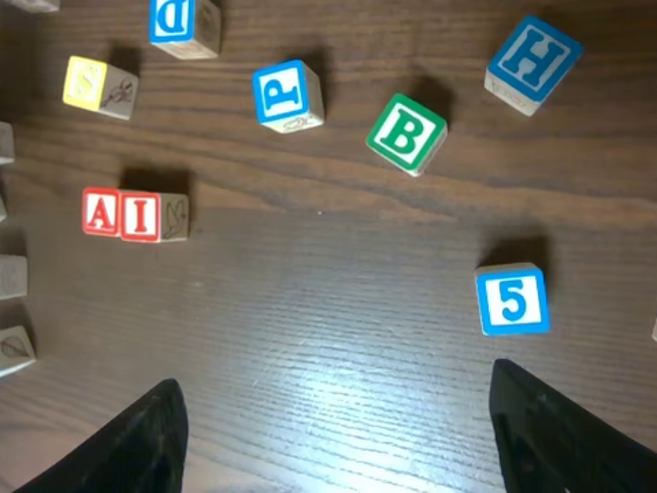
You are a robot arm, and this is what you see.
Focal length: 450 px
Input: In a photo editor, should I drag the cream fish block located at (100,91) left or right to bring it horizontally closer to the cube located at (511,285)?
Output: Right
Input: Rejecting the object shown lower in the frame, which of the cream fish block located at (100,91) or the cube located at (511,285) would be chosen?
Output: The cream fish block
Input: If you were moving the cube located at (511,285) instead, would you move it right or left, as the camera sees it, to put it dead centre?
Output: Left
